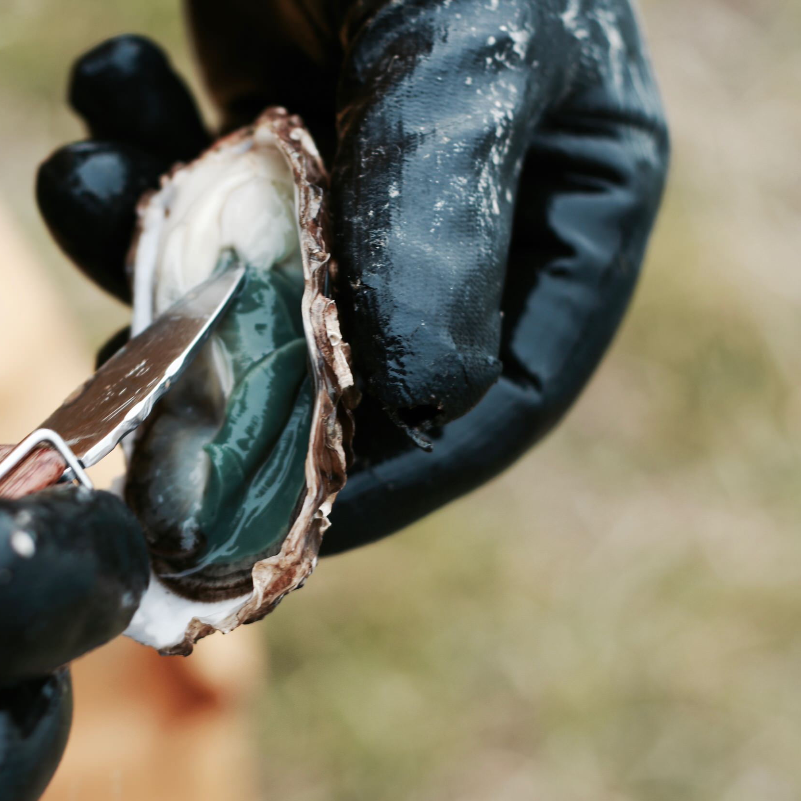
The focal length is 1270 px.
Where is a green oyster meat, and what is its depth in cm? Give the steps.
Position in the image: (230, 439)
Endpoints: (197, 585), (279, 267)
Apparent size = sqrt((279 - 197)^2 + (585 - 267)^2) = 328 px
Actual size: about 6.2 cm
Depth = focal length * actual size / apparent size = 1270 * 6.2 / 328 = 24.0 cm
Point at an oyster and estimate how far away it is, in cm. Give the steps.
Position in the image: (238, 389)
Endpoints: (220, 629), (264, 112)
Apparent size = sqrt((264 - 220)^2 + (629 - 112)^2) = 519 px
Actual size: about 9.9 cm
Depth = focal length * actual size / apparent size = 1270 * 9.9 / 519 = 24.2 cm
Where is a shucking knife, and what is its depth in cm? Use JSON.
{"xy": [99, 403], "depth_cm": 20.9}
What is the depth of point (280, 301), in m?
0.246
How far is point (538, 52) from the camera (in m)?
0.229
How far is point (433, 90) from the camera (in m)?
0.218
